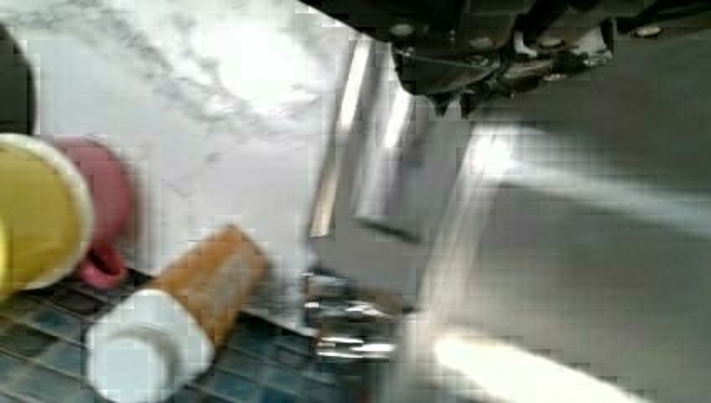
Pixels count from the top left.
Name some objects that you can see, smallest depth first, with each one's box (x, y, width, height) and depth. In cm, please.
- orange bottle white cap: [87, 329, 89, 74], 24.9 cm
- yellow mug: [0, 134, 94, 165], 33.3 cm
- pink mug: [47, 138, 85, 151], 40.5 cm

